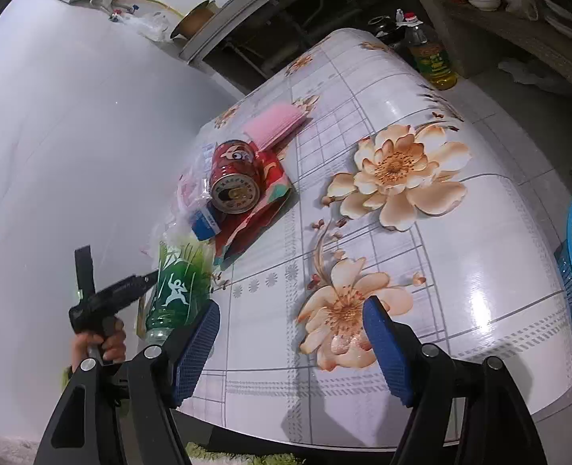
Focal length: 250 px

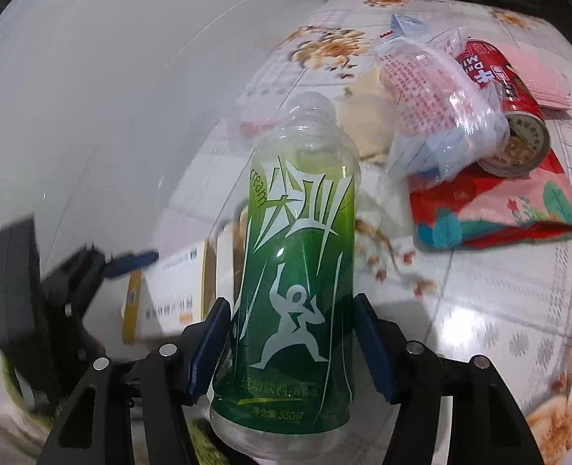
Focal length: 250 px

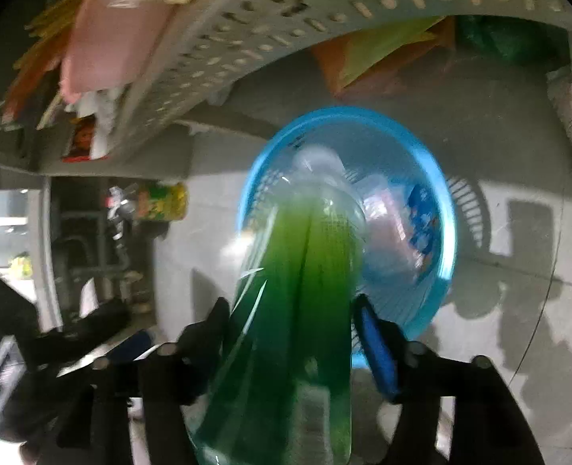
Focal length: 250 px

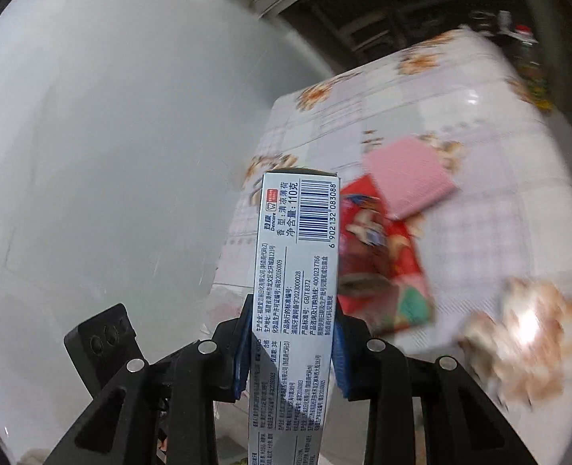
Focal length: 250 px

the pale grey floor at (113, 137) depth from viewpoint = 36.2 cm
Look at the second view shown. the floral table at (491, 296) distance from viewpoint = 10.1 cm
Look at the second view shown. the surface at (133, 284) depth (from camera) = 20.1 cm
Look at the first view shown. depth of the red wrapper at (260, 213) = 26.1 cm
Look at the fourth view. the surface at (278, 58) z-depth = 75.5 cm
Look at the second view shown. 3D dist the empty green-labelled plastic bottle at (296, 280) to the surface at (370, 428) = 10.6 cm
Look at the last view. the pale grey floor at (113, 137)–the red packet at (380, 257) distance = 49.3 cm
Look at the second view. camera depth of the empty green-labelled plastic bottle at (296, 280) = 9.7 cm
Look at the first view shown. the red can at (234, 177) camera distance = 27.3 cm
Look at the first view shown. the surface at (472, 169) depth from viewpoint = 13.7 cm
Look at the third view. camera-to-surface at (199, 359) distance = 7.2 cm
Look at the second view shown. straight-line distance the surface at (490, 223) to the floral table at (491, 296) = 4.3 cm
